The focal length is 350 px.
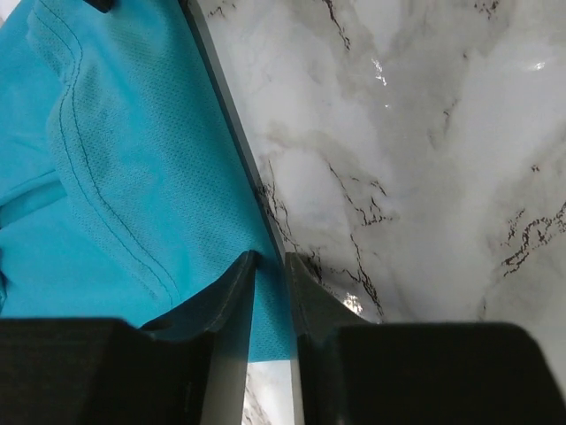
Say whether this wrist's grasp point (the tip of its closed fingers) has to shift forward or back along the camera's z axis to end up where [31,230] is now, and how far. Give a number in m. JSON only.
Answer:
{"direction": "forward", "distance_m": 0.097}

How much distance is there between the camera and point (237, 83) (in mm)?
144

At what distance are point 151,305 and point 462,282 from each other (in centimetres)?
15.8

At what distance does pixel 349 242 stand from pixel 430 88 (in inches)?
2.40

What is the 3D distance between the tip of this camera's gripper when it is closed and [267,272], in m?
0.007

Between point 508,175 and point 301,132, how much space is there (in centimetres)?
7.1

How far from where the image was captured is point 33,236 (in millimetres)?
248

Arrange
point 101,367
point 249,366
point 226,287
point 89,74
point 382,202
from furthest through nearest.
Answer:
point 249,366 > point 89,74 > point 382,202 > point 226,287 > point 101,367

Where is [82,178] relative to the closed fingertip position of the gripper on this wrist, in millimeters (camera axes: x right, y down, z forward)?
(-83, -36, 2)

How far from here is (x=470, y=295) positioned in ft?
0.386

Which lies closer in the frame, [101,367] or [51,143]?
[101,367]

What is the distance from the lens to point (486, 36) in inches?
3.83

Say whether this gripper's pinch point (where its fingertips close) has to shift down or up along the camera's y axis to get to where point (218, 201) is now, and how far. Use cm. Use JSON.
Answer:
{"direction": "up", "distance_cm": 2.5}

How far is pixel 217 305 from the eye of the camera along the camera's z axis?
90 millimetres

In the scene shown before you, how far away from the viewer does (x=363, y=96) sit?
119 millimetres

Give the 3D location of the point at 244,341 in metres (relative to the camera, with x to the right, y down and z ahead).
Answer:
(-0.013, 0.040, 0.111)

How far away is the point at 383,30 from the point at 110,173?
121mm

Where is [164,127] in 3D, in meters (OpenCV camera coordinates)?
(-0.047, -0.035, 0.133)

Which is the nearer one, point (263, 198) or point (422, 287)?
point (422, 287)

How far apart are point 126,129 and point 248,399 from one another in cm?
15.5

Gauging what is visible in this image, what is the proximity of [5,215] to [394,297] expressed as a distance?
11.62 inches

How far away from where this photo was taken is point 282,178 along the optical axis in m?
0.144

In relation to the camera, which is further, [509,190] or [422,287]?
[422,287]

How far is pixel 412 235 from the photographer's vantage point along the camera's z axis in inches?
4.83

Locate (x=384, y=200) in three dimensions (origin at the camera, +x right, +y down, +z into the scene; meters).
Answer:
(0.036, -0.006, 0.125)

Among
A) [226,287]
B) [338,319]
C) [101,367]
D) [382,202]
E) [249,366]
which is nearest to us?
[101,367]

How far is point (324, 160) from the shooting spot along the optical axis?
13.3 cm
